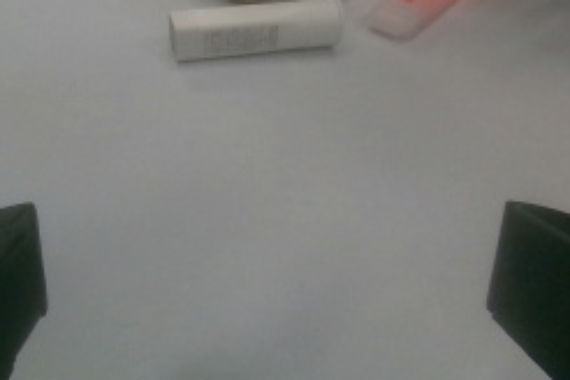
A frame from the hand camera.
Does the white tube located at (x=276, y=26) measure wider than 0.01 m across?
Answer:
Yep
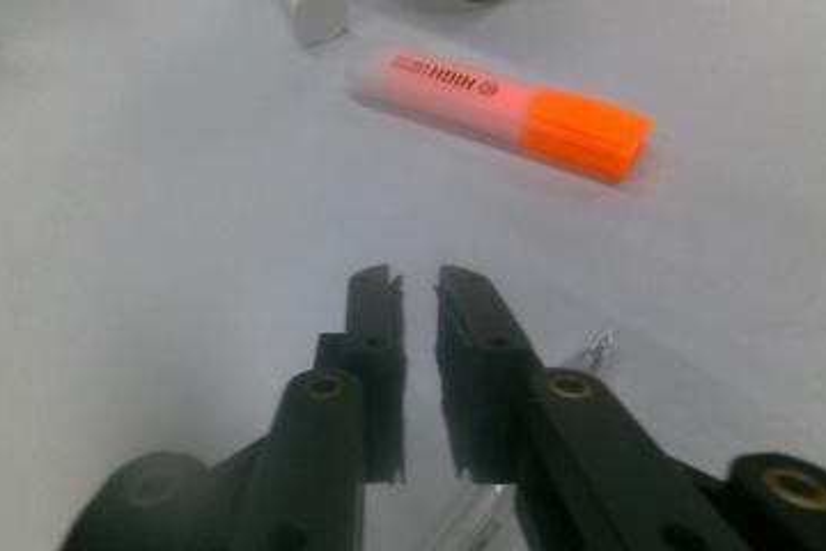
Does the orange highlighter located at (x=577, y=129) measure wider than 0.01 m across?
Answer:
Yep
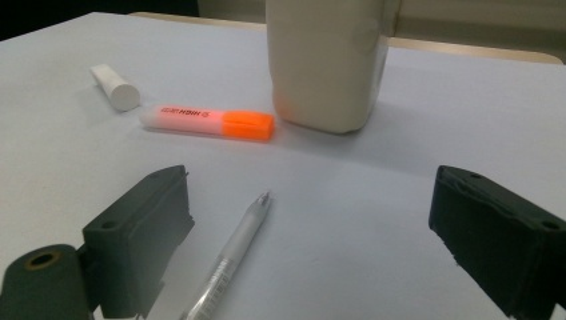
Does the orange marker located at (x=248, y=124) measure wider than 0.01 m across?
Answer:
Yep
